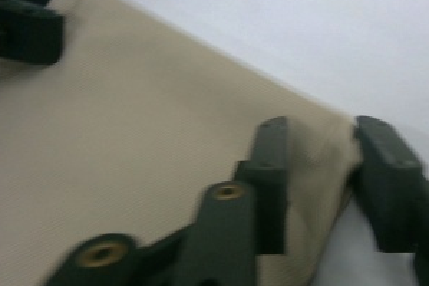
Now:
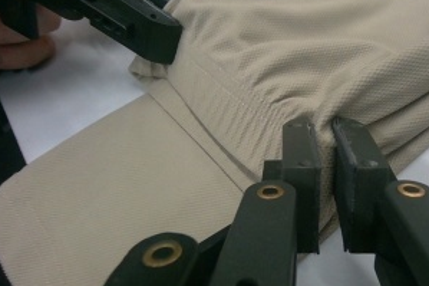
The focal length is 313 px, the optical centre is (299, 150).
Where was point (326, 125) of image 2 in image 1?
moved
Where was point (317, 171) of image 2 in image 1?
on the gripper
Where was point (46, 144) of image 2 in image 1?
out of view
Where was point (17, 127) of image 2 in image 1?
out of view
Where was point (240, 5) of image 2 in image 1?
out of view
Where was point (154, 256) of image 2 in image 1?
on the gripper
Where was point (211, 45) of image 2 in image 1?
out of view
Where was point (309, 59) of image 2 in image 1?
out of view
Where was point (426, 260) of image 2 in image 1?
on the gripper
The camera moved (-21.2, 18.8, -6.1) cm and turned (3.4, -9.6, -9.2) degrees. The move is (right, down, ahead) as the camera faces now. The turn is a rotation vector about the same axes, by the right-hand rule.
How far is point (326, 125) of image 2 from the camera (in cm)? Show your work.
Same point in image 1: it moved, so can't triangulate
Depth by eye ≈ 10.3 cm
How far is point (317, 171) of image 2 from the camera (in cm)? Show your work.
Same point in image 1: it moves with the camera, so can't triangulate
Depth by eye ≈ 7.7 cm
